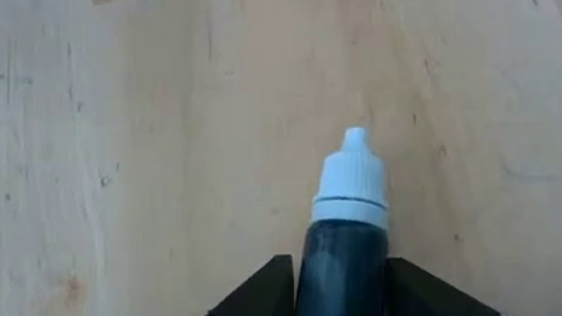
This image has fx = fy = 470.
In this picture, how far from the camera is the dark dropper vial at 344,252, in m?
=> 0.095 meters.
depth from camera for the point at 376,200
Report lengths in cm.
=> 10.2 centimeters.
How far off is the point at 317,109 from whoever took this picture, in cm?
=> 12.6 centimeters.
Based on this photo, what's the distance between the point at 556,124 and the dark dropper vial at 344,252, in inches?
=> 2.6 inches.
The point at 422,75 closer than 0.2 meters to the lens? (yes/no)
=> Yes.
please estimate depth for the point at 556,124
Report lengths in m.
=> 0.115 meters.
